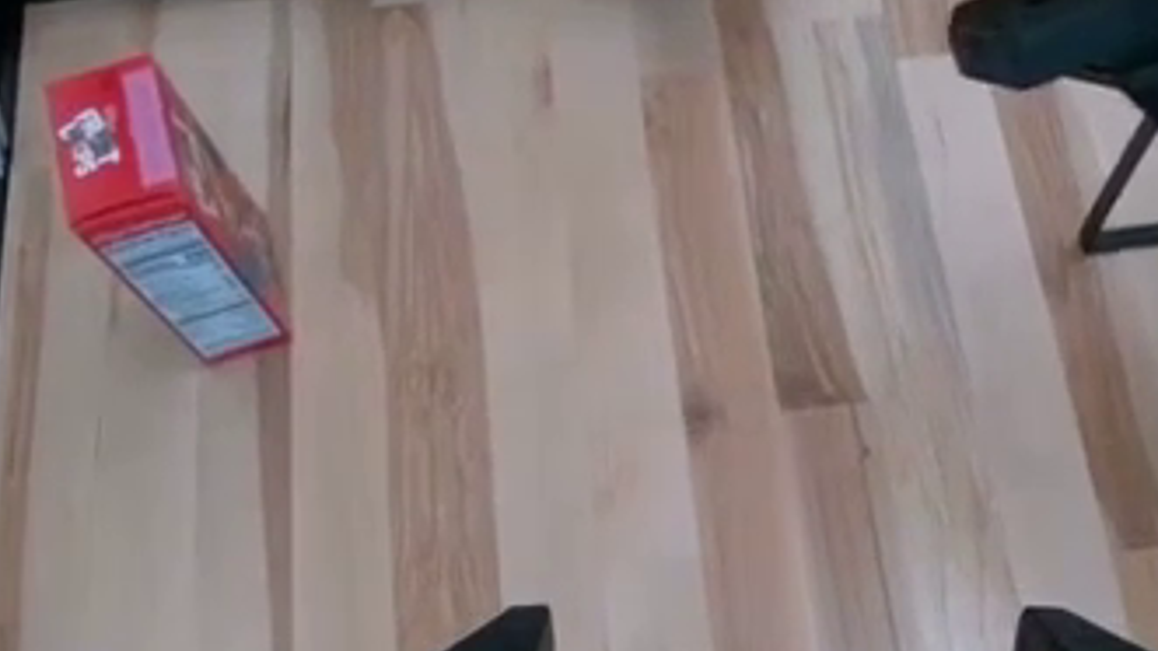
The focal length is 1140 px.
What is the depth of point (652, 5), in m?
0.597
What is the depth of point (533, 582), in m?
0.492
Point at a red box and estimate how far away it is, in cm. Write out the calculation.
Location: (162, 211)
Endpoints: (67, 78), (259, 349)
Size in pixels = √((259 - 67)² + (349 - 78)²) = 332 px
True size ≈ 13.6 cm
Depth = focal length · true size / size in pixels = 1140 · 13.6 / 332 = 46.7 cm
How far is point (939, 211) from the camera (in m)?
0.550
